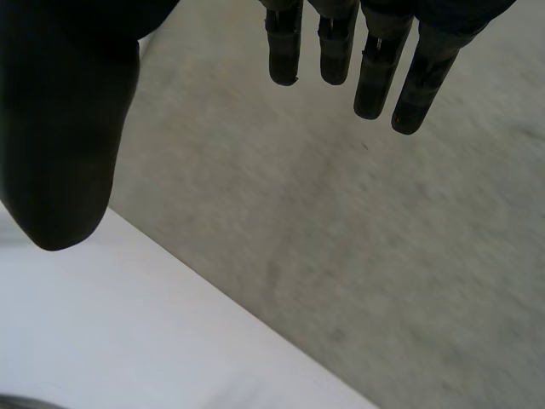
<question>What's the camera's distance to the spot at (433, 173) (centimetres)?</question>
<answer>Around 62.0 centimetres.</answer>
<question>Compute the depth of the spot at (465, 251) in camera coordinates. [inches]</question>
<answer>The camera is 23.4 inches from the spot at (465, 251).</answer>
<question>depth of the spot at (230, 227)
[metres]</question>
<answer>Its depth is about 0.765 metres.</answer>
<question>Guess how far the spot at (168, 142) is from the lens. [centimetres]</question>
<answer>Roughly 84.4 centimetres from the viewpoint.</answer>
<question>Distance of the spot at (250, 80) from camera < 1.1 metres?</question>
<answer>Yes</answer>
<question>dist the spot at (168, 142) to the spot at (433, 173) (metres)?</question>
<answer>I get 0.609 metres.</answer>
